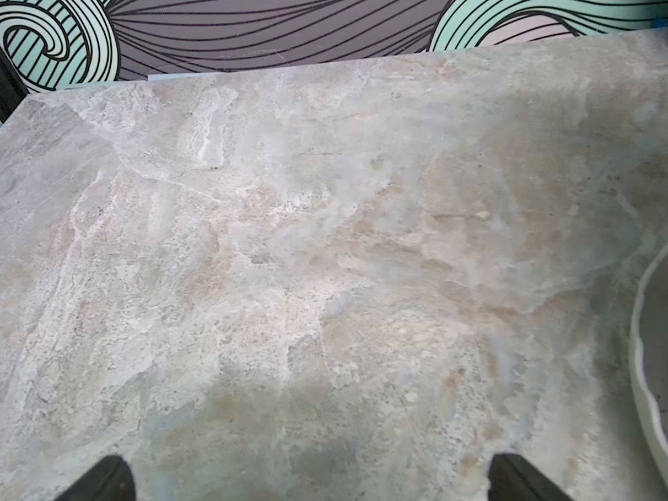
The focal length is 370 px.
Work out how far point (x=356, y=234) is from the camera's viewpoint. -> 0.230 metres.
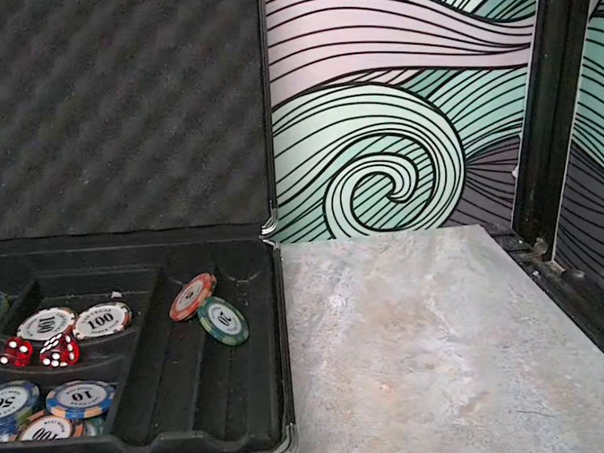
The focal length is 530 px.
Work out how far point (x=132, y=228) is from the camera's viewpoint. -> 0.421 metres.
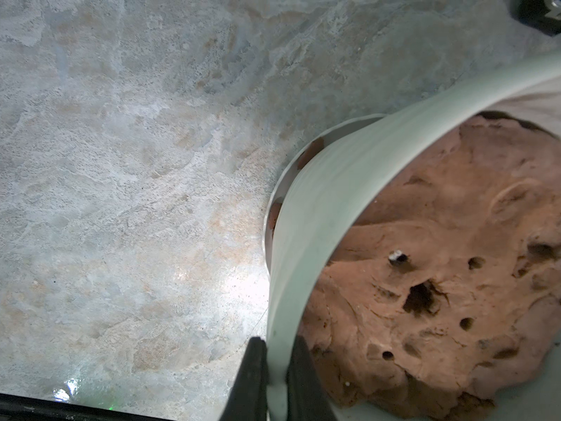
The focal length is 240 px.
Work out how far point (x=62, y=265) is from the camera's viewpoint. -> 0.243 metres.
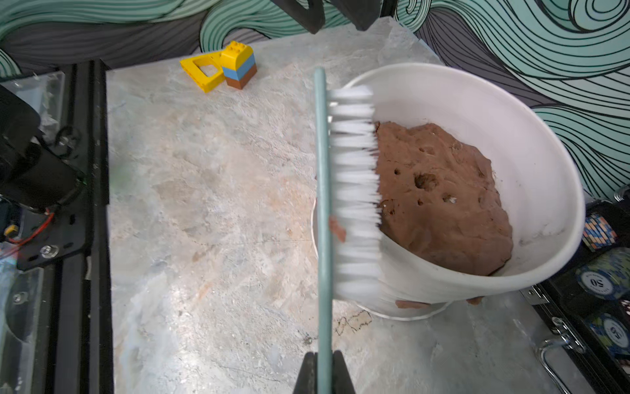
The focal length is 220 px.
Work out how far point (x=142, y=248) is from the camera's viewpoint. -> 0.286 metres.
